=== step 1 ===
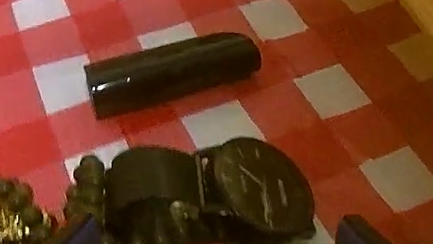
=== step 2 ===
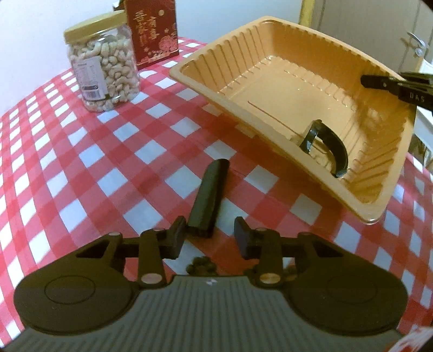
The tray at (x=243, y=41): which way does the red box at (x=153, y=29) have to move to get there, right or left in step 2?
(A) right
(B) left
A

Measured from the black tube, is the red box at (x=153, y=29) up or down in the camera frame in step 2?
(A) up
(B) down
A

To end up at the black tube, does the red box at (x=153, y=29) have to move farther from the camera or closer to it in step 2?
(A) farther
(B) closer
B

